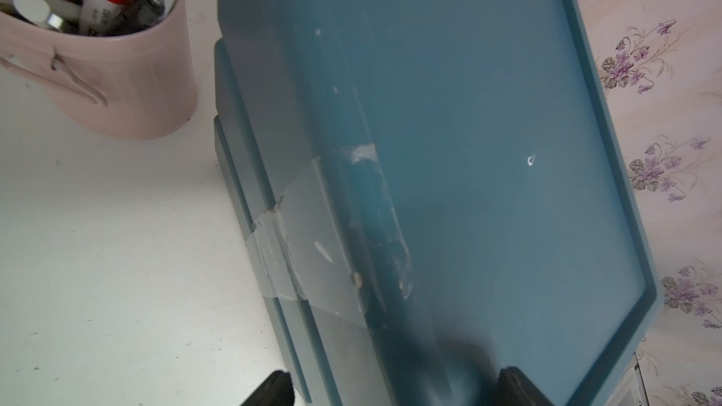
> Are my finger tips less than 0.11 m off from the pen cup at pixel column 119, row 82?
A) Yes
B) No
B) No
